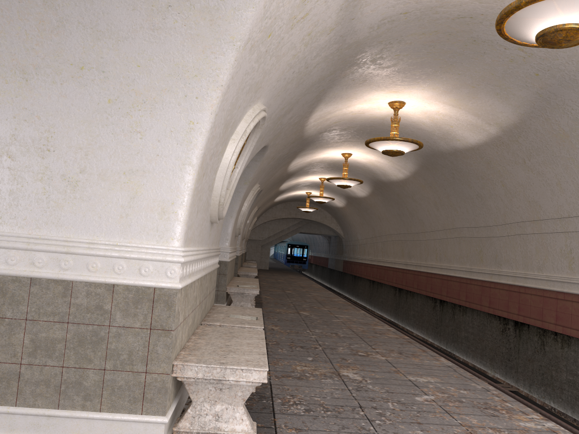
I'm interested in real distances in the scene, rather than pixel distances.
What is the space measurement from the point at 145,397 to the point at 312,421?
1.34m

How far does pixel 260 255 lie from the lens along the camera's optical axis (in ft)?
98.7

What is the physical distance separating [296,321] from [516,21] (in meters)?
6.39

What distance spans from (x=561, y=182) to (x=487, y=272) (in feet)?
11.6

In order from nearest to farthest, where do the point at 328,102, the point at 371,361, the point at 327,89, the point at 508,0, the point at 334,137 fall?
the point at 508,0, the point at 371,361, the point at 327,89, the point at 328,102, the point at 334,137

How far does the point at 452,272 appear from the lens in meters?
12.9

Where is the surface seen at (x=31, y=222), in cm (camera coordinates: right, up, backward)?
(-159, -3, -310)

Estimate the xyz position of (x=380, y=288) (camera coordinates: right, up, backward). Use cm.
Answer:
(370, -291, -2043)

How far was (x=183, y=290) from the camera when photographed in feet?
11.1

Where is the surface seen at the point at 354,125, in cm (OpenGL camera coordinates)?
(135, 190, -1044)

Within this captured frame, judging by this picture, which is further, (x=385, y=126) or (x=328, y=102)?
(x=385, y=126)

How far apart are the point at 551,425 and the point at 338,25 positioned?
13.0ft

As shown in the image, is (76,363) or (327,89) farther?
(327,89)

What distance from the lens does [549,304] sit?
8.63m

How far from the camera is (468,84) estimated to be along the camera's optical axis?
745cm

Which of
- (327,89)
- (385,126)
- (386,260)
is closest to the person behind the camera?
(327,89)

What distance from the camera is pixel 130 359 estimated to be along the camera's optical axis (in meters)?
3.09

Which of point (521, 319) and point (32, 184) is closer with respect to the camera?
point (32, 184)

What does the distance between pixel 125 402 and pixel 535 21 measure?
399cm

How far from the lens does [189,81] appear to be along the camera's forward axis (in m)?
3.00

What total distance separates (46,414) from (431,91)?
7.05 meters

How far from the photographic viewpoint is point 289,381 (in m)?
4.89

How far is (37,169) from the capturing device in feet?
10.2
